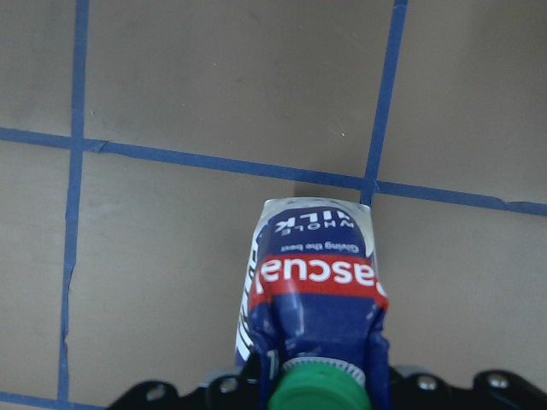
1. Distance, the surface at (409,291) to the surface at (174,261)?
roughly 19.8 centimetres
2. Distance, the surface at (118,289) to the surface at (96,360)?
roughly 7.2 centimetres
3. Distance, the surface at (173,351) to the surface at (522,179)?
roughly 32.3 centimetres
